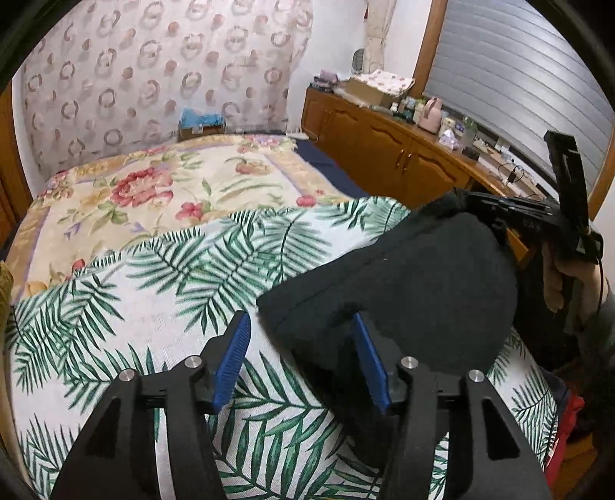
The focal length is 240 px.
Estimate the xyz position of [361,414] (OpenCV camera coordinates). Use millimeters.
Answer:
(37, 93, 118)

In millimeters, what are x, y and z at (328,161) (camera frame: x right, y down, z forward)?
(134, -456, 1040)

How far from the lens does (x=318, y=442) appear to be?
0.386ft

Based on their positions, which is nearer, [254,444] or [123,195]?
[254,444]

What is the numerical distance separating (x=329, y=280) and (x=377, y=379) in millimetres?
109

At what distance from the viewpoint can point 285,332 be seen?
151 mm

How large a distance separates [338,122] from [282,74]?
593mm

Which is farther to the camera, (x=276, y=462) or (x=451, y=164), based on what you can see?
(x=451, y=164)

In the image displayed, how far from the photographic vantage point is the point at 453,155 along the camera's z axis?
2.967ft

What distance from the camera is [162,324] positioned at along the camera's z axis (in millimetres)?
154

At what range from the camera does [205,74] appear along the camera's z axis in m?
1.16

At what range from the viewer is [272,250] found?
0.734 feet

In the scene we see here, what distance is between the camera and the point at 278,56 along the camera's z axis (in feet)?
4.13

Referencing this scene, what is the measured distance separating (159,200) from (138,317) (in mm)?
633

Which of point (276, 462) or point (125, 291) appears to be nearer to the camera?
point (276, 462)

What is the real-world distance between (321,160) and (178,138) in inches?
43.58

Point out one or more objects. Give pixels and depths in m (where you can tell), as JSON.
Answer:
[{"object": "palm-print sheet", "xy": [173, 277], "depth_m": 0.184}, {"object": "black garment", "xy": [404, 285]}]

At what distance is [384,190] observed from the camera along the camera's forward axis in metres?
1.32
